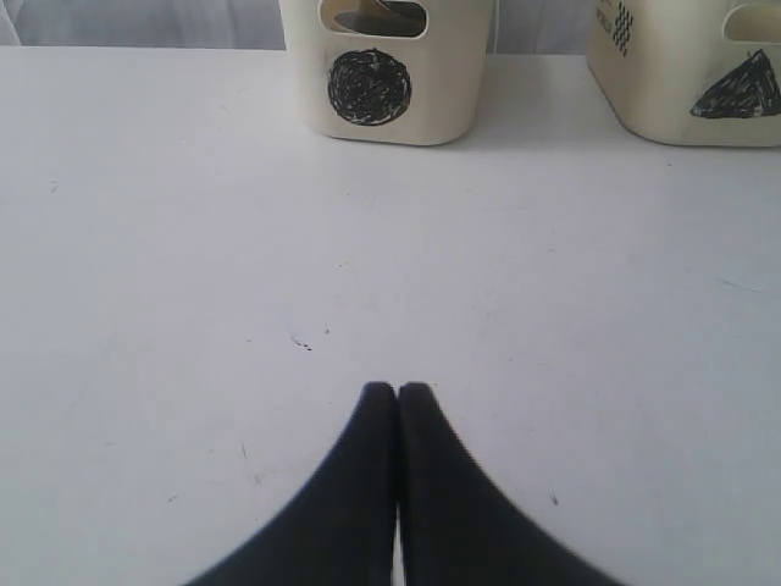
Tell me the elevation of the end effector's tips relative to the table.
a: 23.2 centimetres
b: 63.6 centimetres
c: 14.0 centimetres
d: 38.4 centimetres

c

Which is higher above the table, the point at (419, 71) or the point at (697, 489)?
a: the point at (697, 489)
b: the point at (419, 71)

b

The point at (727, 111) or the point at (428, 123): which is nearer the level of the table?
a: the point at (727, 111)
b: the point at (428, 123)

b

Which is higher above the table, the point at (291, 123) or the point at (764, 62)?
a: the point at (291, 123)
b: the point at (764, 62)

b

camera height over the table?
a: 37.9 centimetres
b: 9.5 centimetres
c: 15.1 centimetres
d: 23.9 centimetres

d

